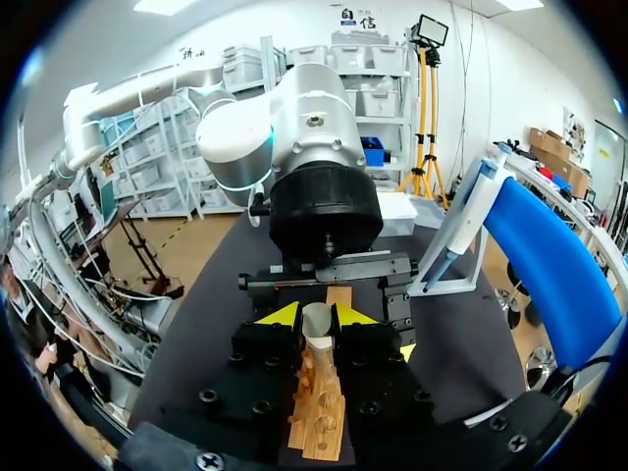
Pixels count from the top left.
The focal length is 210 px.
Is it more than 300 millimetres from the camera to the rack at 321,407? No.
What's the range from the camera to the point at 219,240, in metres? 1.876 metres.
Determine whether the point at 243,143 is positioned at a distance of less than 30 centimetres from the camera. Yes.
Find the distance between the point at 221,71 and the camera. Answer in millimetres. 392 millimetres.
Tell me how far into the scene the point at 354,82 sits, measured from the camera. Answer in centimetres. 157.8 centimetres.
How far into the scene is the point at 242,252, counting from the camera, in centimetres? 51.6 centimetres.
